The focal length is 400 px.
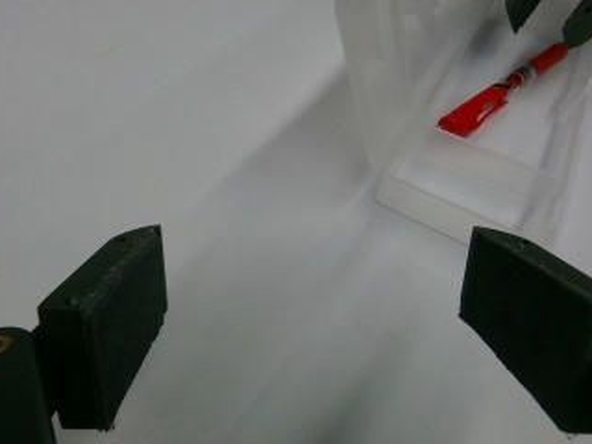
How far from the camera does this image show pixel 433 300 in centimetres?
16.7

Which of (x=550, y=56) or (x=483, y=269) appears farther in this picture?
(x=550, y=56)

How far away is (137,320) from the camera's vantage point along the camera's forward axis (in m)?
0.081

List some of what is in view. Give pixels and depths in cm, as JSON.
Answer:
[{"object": "case", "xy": [459, 185], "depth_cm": 20.5}, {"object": "pen", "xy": [498, 87], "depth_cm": 23.7}]

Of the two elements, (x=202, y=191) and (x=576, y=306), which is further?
(x=202, y=191)

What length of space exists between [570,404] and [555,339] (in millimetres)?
11

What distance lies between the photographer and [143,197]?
188 mm

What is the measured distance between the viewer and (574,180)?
0.700 feet

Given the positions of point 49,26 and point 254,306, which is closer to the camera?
point 254,306

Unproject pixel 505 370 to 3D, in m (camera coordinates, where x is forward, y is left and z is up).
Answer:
(0.152, -0.078, -0.056)

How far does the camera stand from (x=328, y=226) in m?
0.185

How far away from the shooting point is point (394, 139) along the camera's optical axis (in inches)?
7.84

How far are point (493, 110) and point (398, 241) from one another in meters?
0.109

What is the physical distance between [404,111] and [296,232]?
0.277 ft

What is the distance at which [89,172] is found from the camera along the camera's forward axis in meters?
0.194

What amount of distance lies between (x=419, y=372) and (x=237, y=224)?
96 mm

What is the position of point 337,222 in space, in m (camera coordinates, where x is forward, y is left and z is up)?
(0.187, -0.019, 0.000)

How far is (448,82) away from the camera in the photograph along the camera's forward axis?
25.6 centimetres
